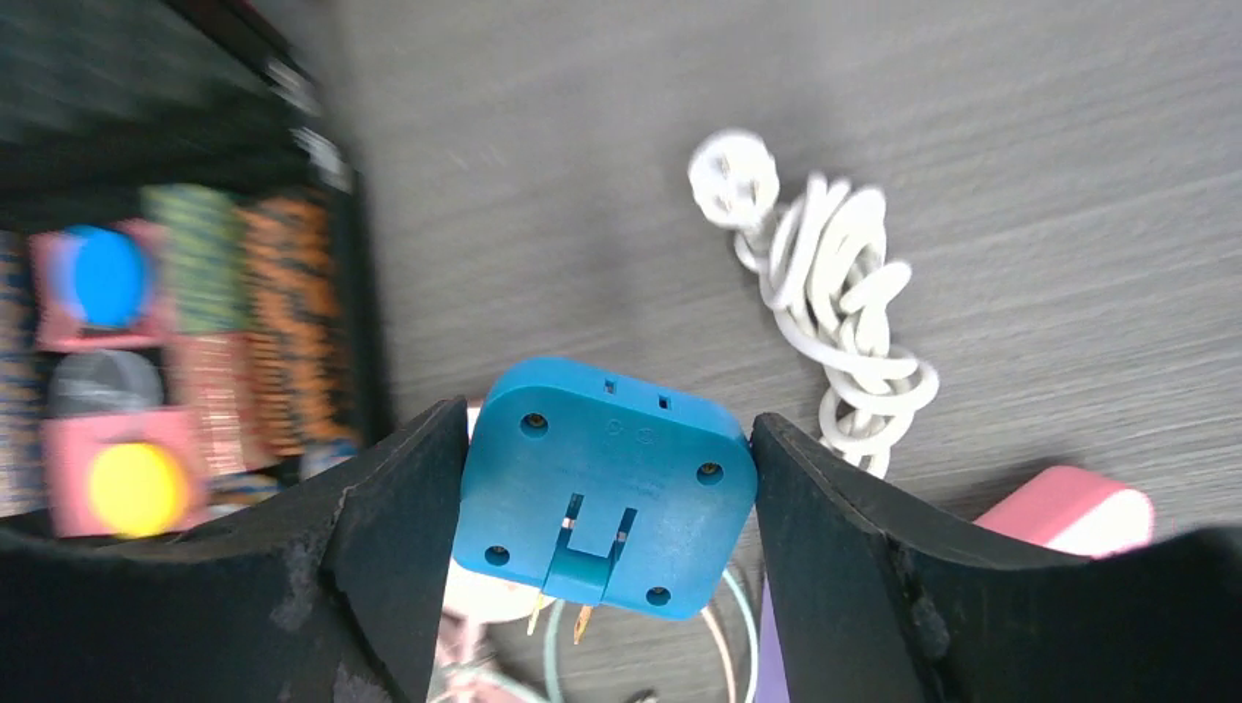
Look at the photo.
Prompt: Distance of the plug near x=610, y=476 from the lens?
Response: 13.8 centimeters or so.

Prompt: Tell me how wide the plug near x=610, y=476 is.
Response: 6.3 centimeters, roughly.

